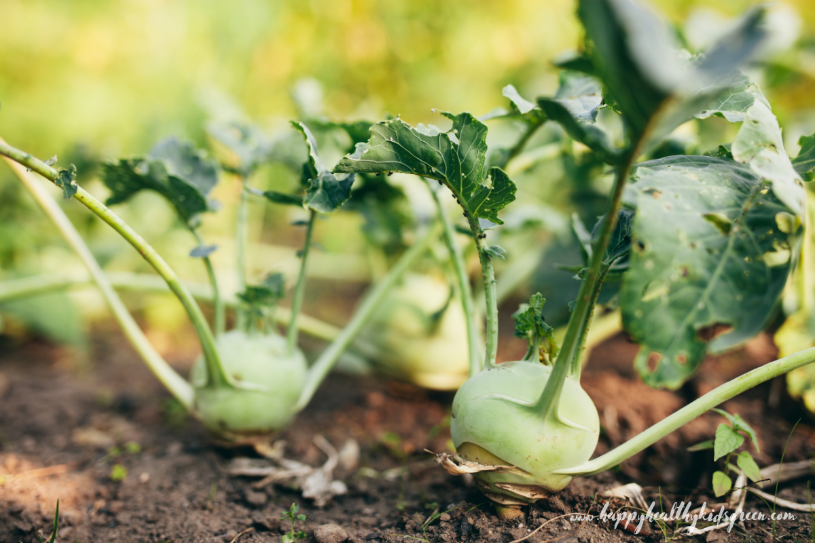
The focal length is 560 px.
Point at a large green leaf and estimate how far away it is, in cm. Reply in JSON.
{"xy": [701, 260], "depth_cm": 26.5}
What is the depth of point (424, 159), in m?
0.31
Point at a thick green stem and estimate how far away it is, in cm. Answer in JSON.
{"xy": [583, 299], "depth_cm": 26.2}
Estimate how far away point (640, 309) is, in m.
0.26
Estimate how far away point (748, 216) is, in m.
0.28
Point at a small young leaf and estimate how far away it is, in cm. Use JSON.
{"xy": [535, 326], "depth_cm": 31.4}
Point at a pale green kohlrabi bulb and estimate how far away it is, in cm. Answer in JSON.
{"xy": [521, 431], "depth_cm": 29.0}
